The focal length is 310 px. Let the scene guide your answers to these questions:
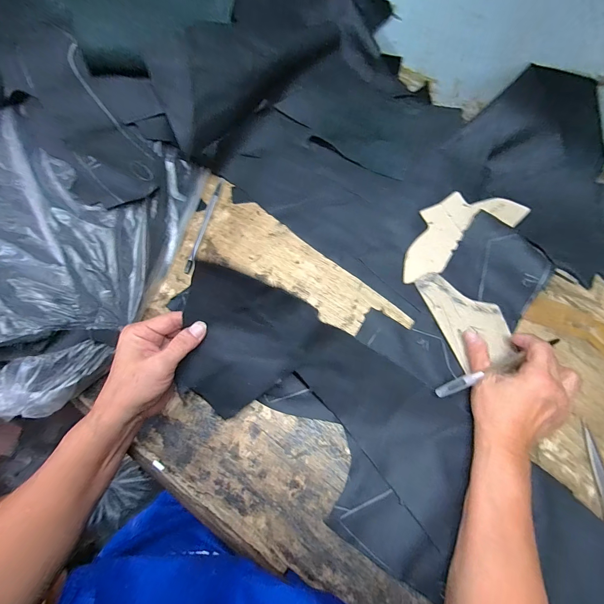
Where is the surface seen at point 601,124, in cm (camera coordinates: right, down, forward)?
(37.3, -22.1, 38.6)

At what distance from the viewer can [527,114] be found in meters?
0.396

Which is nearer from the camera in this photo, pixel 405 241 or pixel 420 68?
pixel 405 241

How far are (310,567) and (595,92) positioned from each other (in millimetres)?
610

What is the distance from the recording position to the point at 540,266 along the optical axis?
0.357 m

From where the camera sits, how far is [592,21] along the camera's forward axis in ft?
1.097

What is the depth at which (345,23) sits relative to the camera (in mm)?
445

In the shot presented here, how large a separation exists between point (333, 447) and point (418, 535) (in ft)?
0.353

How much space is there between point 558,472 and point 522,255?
23.5 centimetres

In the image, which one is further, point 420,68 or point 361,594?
point 420,68

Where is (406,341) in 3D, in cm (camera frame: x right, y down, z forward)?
(12.3, 4.7, 36.4)

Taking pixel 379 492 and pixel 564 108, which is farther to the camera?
pixel 564 108

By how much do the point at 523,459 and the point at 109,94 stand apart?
21.37 inches

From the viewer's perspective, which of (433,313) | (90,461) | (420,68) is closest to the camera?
(90,461)

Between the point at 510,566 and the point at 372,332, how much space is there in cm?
22.6

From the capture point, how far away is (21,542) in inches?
9.47

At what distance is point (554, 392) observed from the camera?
0.288 metres

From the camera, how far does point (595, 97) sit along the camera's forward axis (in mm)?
375

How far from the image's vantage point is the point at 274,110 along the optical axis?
0.433m

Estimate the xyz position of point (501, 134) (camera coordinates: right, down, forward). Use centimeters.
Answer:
(26.1, -21.9, 40.6)

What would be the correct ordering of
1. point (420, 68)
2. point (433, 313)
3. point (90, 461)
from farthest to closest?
point (420, 68) > point (433, 313) > point (90, 461)

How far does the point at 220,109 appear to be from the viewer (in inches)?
14.68

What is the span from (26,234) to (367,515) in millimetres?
424
